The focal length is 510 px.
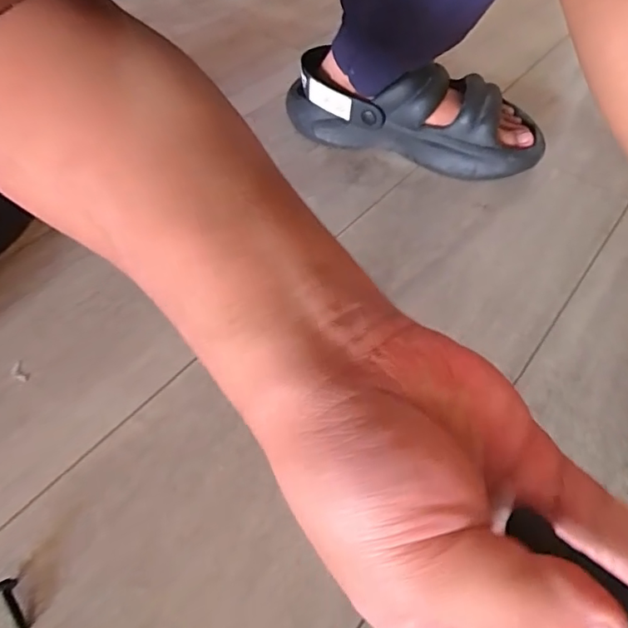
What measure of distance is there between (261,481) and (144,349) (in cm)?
14.4

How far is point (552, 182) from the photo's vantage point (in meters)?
0.482

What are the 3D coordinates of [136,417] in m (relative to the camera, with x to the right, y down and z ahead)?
(-0.113, 0.068, 0.380)

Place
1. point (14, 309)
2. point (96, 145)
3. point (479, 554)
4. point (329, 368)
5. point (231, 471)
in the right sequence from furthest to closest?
point (14, 309) > point (231, 471) > point (96, 145) > point (329, 368) > point (479, 554)

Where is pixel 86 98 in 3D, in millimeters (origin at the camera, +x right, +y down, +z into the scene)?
(-85, -85, 213)

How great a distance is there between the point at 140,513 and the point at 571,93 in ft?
2.023

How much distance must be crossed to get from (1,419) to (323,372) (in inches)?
12.50

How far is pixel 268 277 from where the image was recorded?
0.174m

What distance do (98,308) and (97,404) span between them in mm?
88

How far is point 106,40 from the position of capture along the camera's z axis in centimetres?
22.4

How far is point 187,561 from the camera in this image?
1.055 feet

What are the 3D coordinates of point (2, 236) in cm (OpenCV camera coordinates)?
(-24.8, -6.7, 47.4)

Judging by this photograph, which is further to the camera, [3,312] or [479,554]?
[3,312]

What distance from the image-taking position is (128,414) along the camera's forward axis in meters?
0.384

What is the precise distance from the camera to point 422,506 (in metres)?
0.125

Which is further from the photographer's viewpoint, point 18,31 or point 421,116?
point 421,116

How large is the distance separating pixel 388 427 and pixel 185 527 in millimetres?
239

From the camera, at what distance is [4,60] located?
0.719ft

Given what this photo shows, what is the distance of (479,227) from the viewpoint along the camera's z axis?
44.4 cm

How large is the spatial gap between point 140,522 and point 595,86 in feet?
1.109

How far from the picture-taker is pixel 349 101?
47.1 cm

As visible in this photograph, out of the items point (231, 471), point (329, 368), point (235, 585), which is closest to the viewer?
point (329, 368)

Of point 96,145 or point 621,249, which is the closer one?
point 96,145
